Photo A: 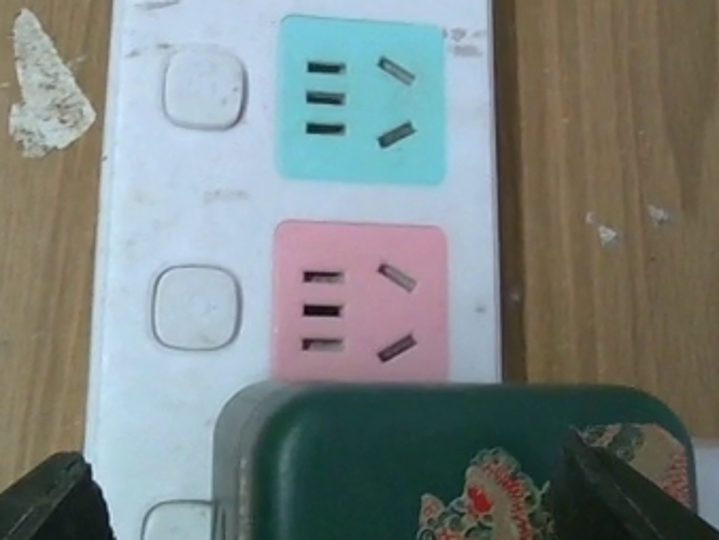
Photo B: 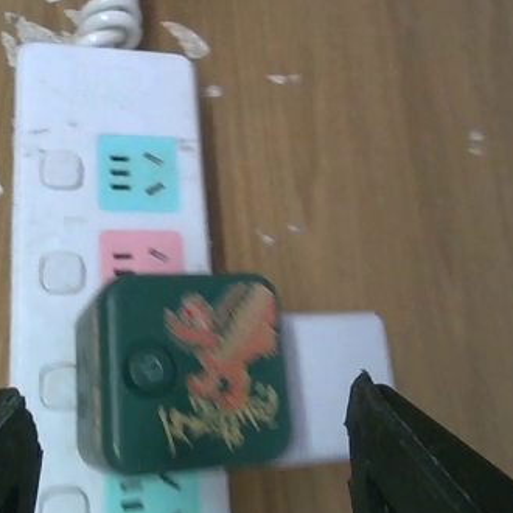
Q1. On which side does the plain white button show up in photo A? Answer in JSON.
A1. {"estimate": "left"}

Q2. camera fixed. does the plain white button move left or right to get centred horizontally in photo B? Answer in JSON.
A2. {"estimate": "right"}

